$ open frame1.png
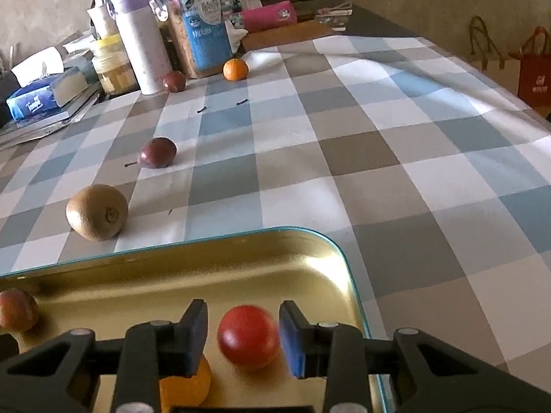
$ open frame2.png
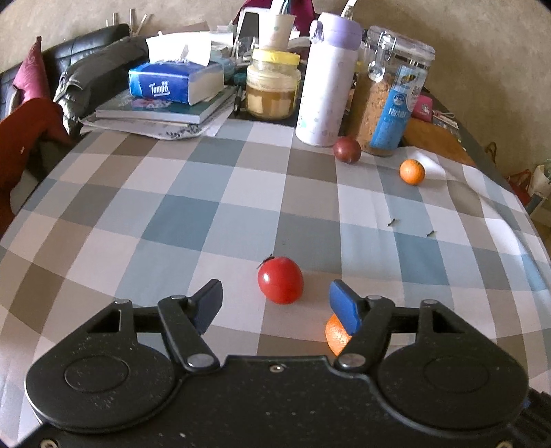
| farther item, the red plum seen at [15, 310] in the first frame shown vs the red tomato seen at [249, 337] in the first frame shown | red plum |
